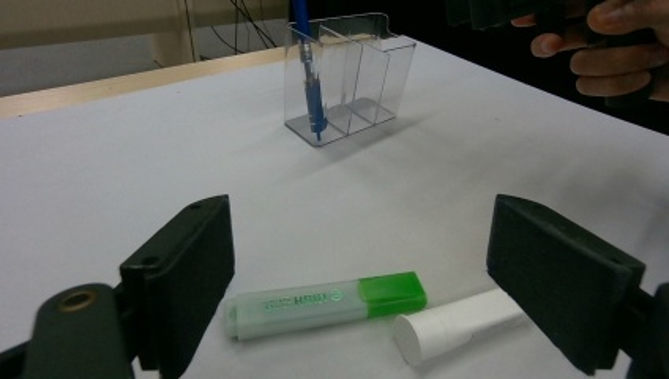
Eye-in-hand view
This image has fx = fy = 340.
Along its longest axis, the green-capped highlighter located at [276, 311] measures 119 mm.
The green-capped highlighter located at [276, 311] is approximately 23 mm in width.
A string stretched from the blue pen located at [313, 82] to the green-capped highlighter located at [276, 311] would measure 200 mm.
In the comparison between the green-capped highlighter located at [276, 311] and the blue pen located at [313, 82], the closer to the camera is the green-capped highlighter.
